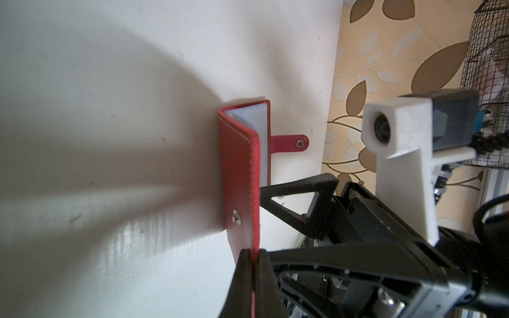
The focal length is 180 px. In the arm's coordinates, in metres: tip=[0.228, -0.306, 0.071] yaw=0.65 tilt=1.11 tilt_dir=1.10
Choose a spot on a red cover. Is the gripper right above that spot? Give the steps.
Red cover: at (239, 140)
Where the gripper would land: (183, 234)
Gap right in the image: about -0.002 m
Gap up in the image: about 0.059 m
Image right, in the arm's axes = (cos(yaw), sin(yaw)) = (cos(0.65), sin(0.65)) = (0.796, 0.605)
Image up, in the arm's axes = (-sin(yaw), cos(yaw)) = (-0.605, 0.796)
Move = gap right * image right + gap up * image up = -0.002 * (0.796, 0.605) + 0.059 * (-0.605, 0.796) = (-0.037, 0.046) m
New position = tip + move = (0.228, -0.306) + (-0.037, 0.046) = (0.191, -0.260) m
Distance to move = sqrt((-0.037)^2 + 0.046^2) = 0.059 m
Lined up (within 0.02 m)? 0.059 >= 0.02, so no
